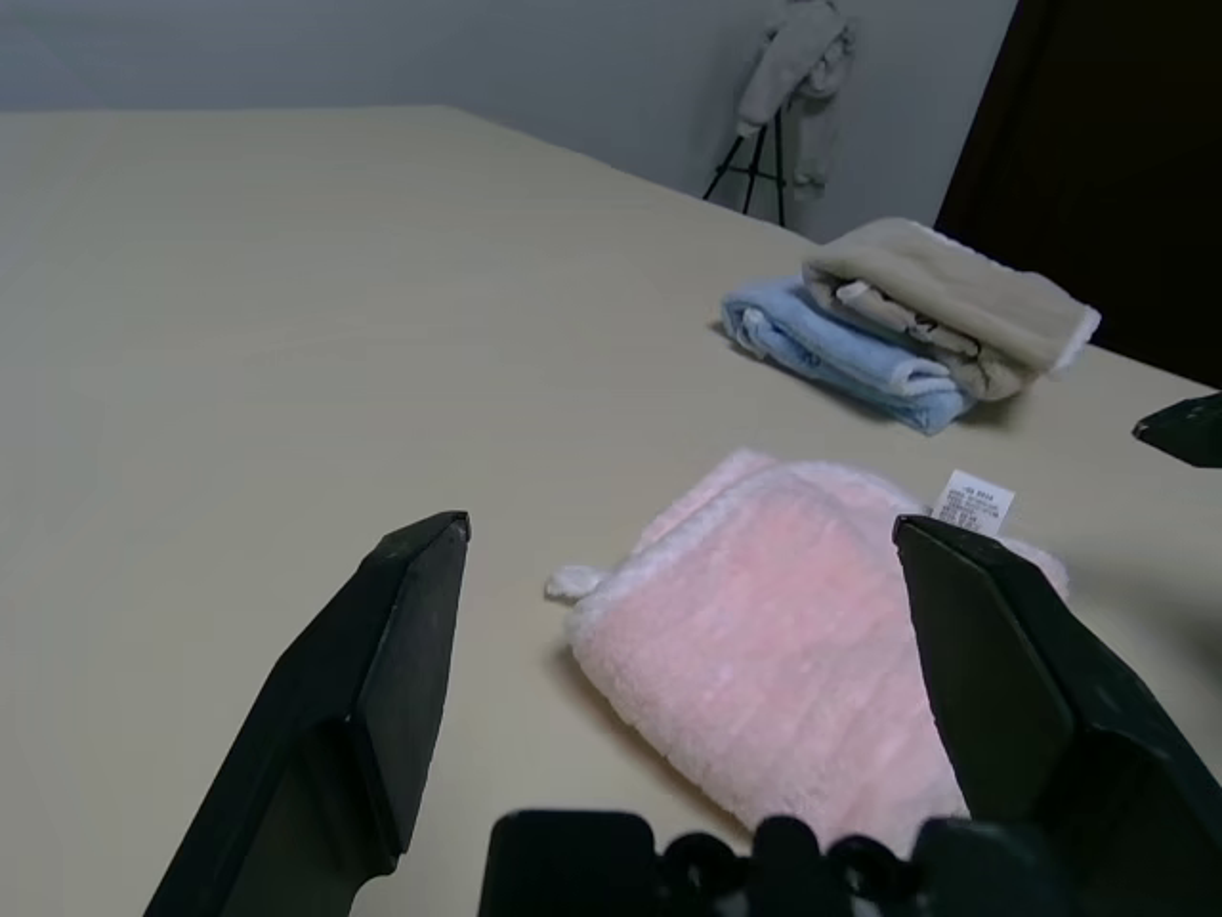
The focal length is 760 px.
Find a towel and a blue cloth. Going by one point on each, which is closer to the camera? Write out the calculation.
Towel: at (1016, 314), depth ≈ 44.3 cm
Blue cloth: at (774, 316), depth ≈ 49.0 cm
Compare the depths: 44.3 < 49.0
Answer: towel
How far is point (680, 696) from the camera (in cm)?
23.8
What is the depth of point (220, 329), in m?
0.445
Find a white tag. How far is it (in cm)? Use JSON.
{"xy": [974, 505], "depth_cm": 30.3}
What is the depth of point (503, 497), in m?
0.347
